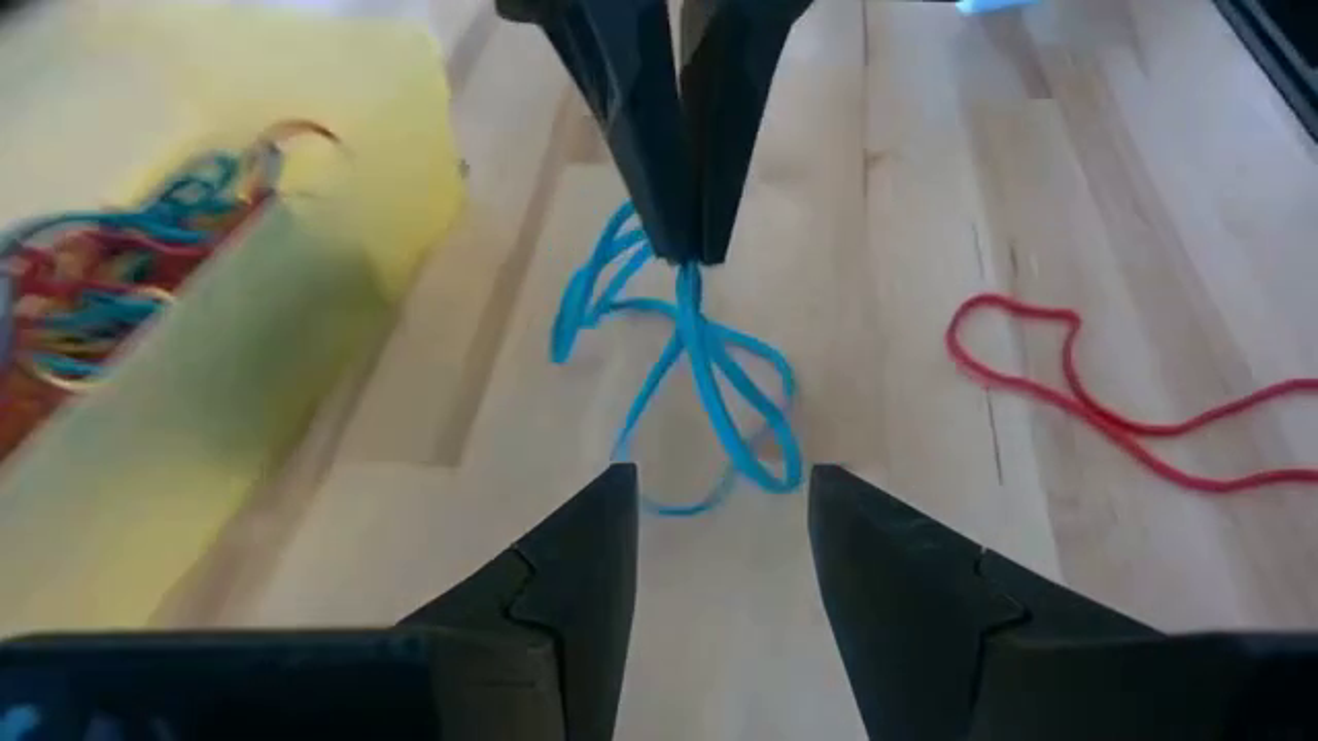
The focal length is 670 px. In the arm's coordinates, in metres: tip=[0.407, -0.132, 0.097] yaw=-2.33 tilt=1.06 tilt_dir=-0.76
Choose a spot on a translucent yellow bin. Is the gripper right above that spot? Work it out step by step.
Translucent yellow bin: pixel (139, 85)
Going straight down, the gripper lands at: (704, 659)
Gap right in the picture ≈ -0.254 m
Gap up in the picture ≈ 0.244 m
Picture right, in the arm's axes = (cos(yaw), sin(yaw)) = (cos(-2.33), sin(-2.33)) = (-0.688, -0.725)
Picture up, in the arm's axes = (-sin(yaw), cos(yaw)) = (0.725, -0.688)
Move = gap right * picture right + gap up * picture up = -0.254 * (-0.688, -0.725) + 0.244 * (0.725, -0.688) = (0.352, 0.016) m
Target = tip + move = (0.407, -0.132) + (0.352, 0.016) = (0.759, -0.116) m
Distance to move = sqrt(0.352^2 + 0.016^2) = 0.352 m
Lined up (within 0.02 m)? 0.352 >= 0.02, so no
